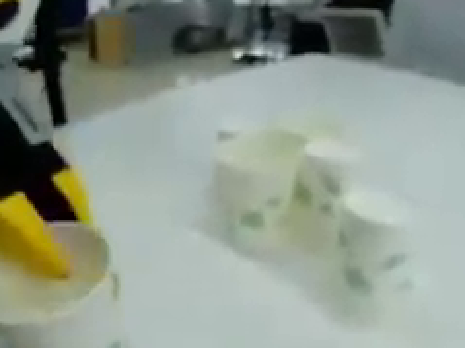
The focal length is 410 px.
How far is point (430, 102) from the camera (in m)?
0.779
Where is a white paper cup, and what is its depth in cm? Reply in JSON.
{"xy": [255, 164], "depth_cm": 31.8}
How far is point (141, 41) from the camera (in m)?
4.858
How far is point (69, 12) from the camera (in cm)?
499.2
